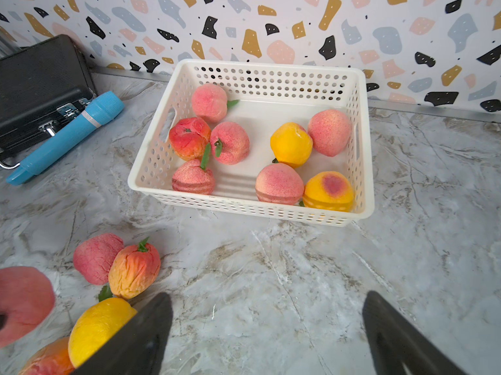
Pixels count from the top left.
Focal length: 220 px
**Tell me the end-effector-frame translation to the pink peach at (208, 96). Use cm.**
left 10.8, up 3.8, forward 34.3

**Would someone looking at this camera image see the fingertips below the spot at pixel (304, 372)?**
no

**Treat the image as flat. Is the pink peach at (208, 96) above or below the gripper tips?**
above

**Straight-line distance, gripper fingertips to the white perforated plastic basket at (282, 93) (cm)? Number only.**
40.4

